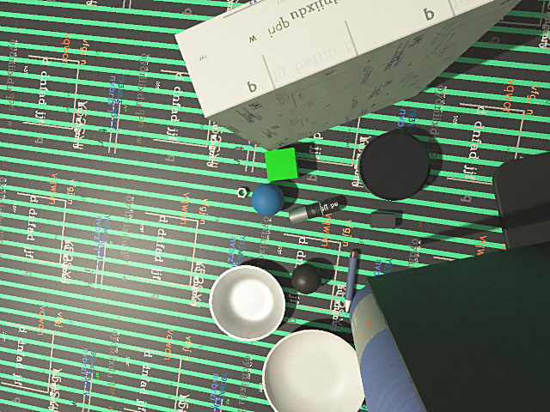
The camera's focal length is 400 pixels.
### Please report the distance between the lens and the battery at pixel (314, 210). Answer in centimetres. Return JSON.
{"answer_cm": 51.1}

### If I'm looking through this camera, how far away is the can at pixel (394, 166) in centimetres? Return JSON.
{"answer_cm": 48.0}

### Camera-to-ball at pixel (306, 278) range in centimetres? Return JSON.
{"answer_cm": 49.7}

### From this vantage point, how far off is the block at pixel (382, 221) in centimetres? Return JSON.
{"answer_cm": 50.3}

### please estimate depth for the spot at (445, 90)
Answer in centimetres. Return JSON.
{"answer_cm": 50.0}

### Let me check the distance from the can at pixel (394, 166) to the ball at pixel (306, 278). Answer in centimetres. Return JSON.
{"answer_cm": 17.6}

